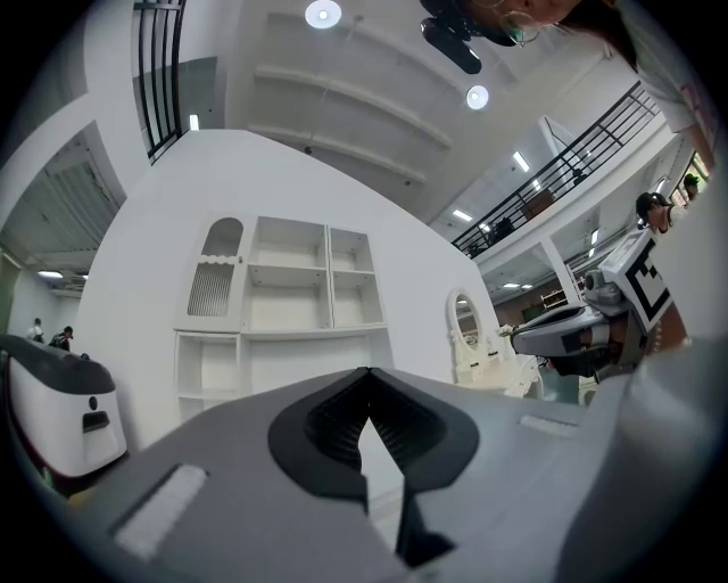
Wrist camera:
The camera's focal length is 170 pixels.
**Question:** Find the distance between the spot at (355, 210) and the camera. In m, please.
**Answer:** 1.50 m.

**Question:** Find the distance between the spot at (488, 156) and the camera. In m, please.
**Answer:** 3.26 m.

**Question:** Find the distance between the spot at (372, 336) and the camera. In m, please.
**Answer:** 1.01 m.

